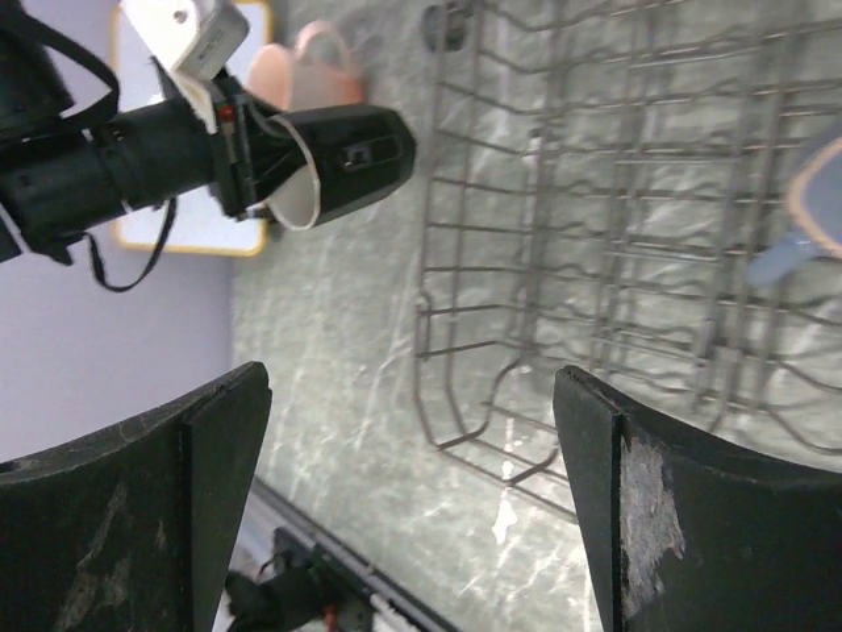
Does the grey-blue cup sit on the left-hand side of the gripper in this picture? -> nope
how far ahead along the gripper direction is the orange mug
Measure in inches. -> approximately 14.5 in
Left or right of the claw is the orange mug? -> left
